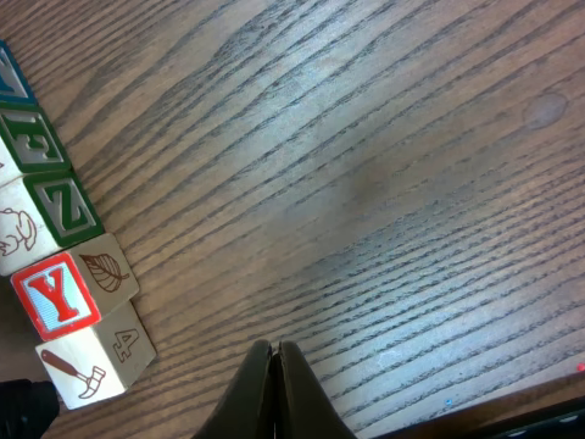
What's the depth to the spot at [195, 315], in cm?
17.5 centimetres

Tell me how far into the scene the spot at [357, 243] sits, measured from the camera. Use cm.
16.0 centimetres

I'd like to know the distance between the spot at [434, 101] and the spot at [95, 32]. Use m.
0.136 metres

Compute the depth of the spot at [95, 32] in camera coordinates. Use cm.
15.5 centimetres

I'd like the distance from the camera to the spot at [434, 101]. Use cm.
14.7 centimetres

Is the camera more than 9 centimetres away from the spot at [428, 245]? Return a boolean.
true

